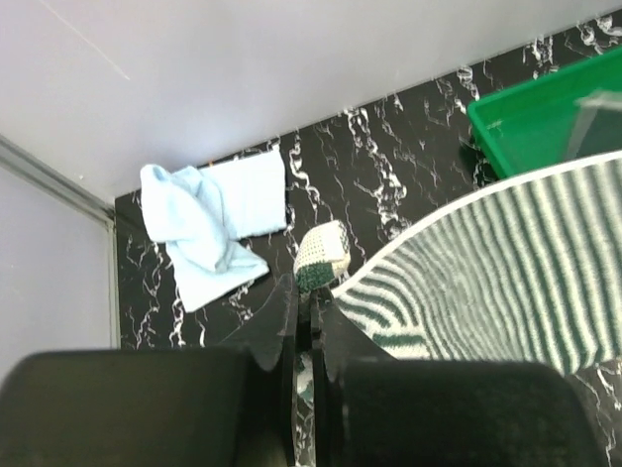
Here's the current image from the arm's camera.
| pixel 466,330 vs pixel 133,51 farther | pixel 133,51 |
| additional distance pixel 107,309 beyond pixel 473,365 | 646 mm |
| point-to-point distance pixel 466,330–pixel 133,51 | 547 mm |
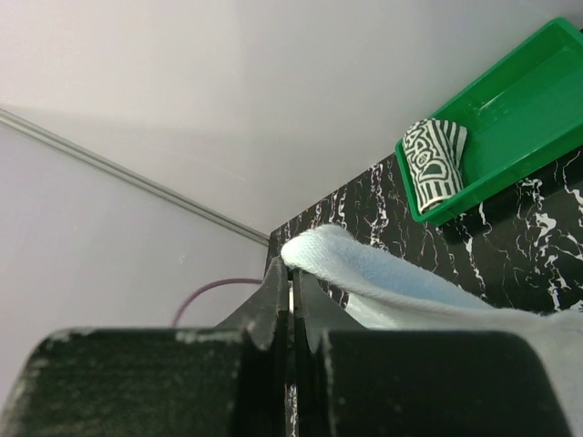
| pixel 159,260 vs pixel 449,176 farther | pixel 159,260 |
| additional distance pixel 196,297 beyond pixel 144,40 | 350 mm |
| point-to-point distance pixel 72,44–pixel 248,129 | 418 mm |
